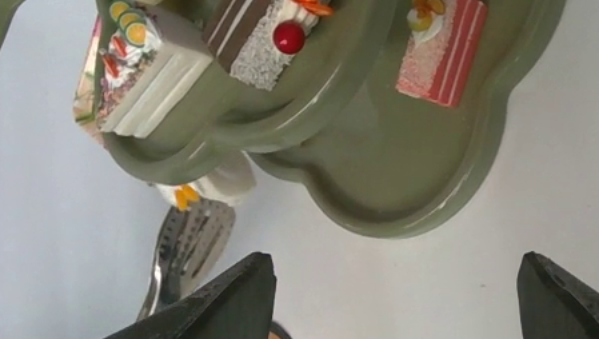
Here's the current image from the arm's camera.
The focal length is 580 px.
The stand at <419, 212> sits 13.8 inches from the camera.
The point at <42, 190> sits 30.5 inches from the camera.
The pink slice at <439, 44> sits 12.8 inches from the camera.
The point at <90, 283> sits 26.5 inches from the camera.
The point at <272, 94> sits 10.4 inches from the camera.
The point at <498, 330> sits 12.5 inches from the camera.
